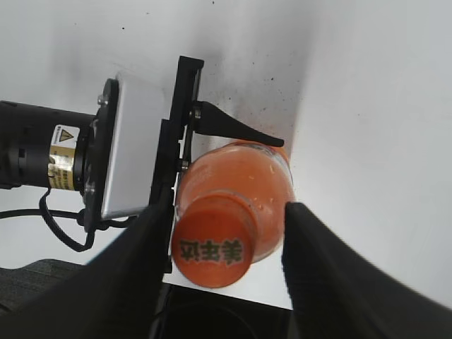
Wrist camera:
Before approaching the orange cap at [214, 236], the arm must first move 0.4cm to the left and 1.2cm down.
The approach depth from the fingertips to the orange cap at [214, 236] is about 1.2cm.
